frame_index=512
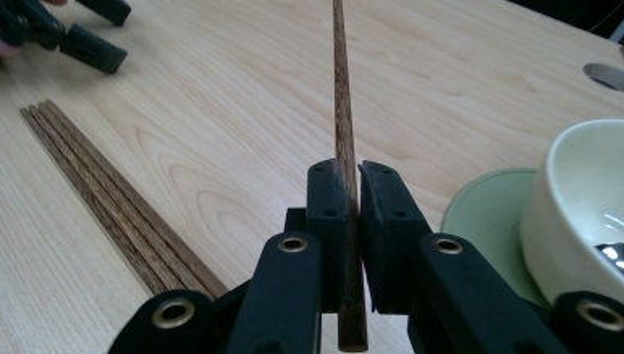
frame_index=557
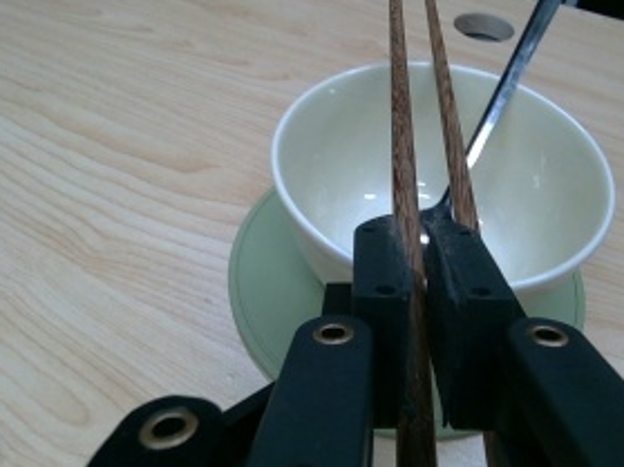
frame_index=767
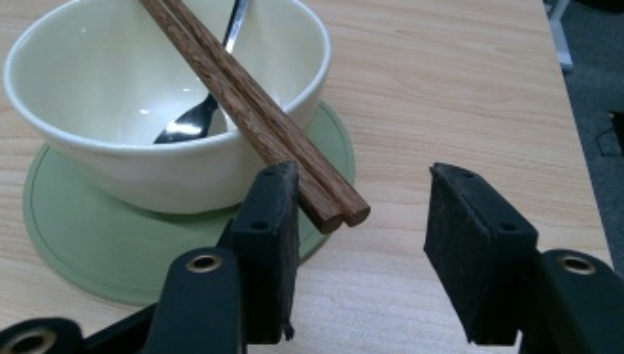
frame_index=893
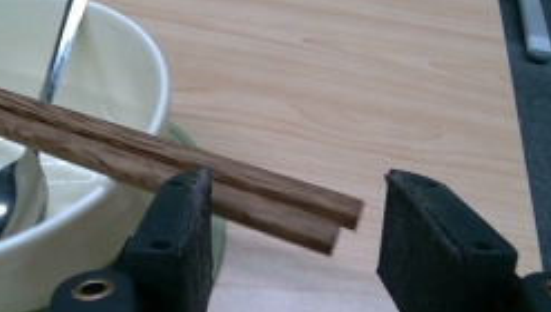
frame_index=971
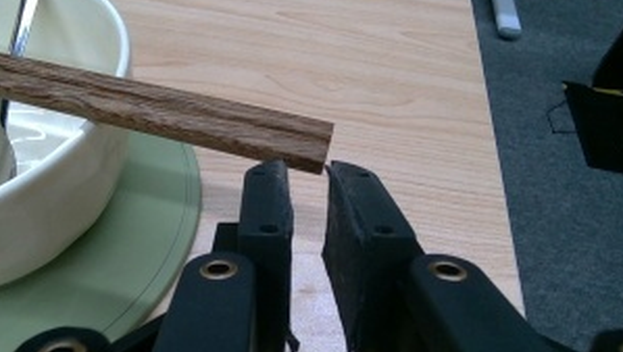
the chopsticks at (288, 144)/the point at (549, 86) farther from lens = The point at (549, 86).
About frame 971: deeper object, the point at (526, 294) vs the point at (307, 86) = The point at (526, 294).
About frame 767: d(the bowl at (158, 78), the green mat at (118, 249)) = 3.6 inches.
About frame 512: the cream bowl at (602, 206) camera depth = 7.9 inches.
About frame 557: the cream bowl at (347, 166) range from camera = 8.6 inches.
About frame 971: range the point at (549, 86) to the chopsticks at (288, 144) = 55.7 inches.
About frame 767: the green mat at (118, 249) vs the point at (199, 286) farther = The green mat at (118, 249).
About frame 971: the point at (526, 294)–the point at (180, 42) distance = 34.2 inches.
